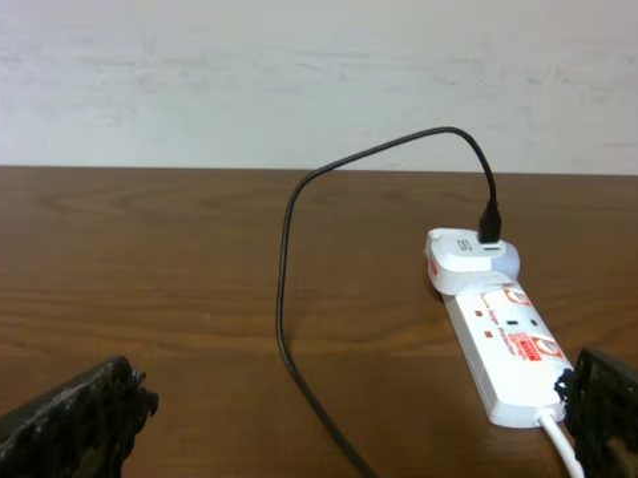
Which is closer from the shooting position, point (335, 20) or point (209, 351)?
point (209, 351)

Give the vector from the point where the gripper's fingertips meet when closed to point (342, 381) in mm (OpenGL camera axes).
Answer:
(11, -64, -202)

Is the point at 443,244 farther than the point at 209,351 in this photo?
Yes

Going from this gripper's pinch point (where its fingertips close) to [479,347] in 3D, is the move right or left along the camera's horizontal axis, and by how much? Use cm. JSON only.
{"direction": "right", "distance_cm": 10.6}

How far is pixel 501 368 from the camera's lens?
27.5 centimetres

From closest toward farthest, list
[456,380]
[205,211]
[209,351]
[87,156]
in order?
[456,380]
[209,351]
[205,211]
[87,156]

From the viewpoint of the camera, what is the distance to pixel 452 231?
374 mm

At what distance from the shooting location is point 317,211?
1.657 ft

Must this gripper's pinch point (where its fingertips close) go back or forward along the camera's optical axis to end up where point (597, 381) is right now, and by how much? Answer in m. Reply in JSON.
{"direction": "back", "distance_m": 0.017}

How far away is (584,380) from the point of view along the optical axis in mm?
81

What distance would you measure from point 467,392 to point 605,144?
1.715ft

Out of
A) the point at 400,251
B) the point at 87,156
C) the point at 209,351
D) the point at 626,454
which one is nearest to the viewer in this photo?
the point at 626,454

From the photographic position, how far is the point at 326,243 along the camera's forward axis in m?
0.44

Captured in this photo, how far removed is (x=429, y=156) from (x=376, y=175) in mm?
95

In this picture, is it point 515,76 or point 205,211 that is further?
point 515,76

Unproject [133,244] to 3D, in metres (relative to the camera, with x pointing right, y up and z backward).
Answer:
(-0.188, -0.006, -0.449)

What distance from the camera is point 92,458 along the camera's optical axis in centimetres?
8.4

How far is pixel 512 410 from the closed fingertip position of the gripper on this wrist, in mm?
208

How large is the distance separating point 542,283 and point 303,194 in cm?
29.2

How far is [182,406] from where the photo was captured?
0.28m

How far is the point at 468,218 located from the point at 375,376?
25.4cm

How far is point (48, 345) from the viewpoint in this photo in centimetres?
33.3

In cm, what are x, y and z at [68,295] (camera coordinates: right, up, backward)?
(-21.5, -4.9, -38.3)

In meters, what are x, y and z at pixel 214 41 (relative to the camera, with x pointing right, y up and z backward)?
(-0.129, 0.246, -0.543)

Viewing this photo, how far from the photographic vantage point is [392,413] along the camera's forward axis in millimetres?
274

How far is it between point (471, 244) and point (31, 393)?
33.6 centimetres

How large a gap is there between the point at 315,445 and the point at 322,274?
0.555 feet
